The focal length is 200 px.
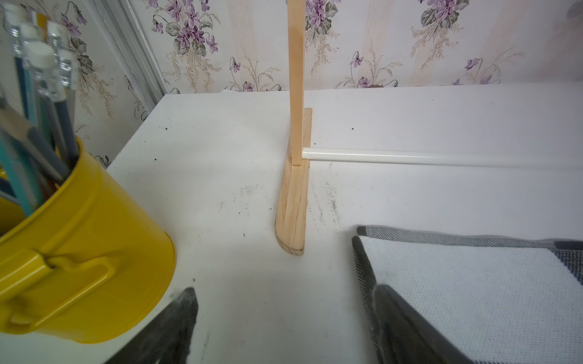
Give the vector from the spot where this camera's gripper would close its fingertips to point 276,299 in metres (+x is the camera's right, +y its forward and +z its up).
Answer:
(-0.009, 0.071, -0.041)

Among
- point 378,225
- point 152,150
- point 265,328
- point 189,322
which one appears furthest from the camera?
point 152,150

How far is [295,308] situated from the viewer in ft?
0.53

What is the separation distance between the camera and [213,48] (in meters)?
0.39

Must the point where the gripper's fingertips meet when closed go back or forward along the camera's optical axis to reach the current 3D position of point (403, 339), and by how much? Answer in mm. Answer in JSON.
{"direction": "back", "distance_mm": 22}

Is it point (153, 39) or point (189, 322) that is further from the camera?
point (153, 39)

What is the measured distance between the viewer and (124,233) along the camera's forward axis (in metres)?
0.13

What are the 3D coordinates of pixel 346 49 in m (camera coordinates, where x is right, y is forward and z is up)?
(0.110, 0.380, 0.227)

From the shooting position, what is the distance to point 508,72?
0.40 meters

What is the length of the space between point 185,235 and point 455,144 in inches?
13.81

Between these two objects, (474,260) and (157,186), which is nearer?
(474,260)

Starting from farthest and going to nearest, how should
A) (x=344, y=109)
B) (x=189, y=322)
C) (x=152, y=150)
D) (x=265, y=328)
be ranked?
(x=344, y=109)
(x=152, y=150)
(x=265, y=328)
(x=189, y=322)

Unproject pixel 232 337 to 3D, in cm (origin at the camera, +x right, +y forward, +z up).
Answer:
(-4.1, 15.2, -11.0)

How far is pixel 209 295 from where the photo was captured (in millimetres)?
170

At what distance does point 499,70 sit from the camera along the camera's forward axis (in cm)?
39.3

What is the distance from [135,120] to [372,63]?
0.47 m

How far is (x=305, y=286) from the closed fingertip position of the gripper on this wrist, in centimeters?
8.4

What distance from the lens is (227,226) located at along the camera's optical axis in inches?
8.32

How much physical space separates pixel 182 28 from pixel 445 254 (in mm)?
489

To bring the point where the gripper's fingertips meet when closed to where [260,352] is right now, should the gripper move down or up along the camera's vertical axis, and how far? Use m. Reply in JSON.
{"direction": "down", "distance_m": 0.065}

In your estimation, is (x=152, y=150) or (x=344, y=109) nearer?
(x=152, y=150)

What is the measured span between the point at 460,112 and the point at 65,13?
23.12 inches

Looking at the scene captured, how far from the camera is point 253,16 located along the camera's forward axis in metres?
0.35

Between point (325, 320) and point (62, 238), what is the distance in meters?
0.17

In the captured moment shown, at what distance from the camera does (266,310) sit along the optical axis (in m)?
0.16

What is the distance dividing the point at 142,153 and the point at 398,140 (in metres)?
0.36

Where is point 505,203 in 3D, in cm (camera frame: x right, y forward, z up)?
(22.7, 21.3, -2.3)
